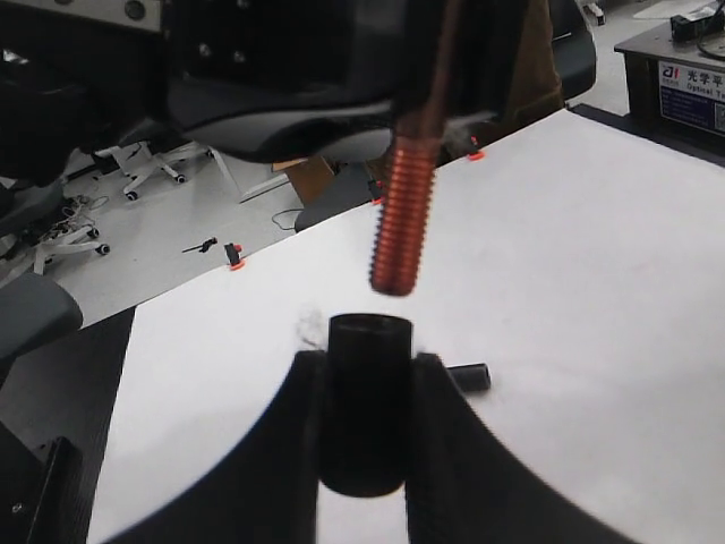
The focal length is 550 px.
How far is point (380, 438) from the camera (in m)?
0.11
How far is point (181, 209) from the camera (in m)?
3.17
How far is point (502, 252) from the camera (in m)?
0.52
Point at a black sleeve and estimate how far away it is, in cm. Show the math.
Location: (368, 425)
Opposite edges: (363, 498), (368, 314)
Span in pixels = √((368 - 363)² + (498 - 314)²) = 184 px
Real span ≈ 3.6 cm
Distance from the camera = focal length · real span / span in pixels = 550 · 3.6 / 184 = 10.8 cm
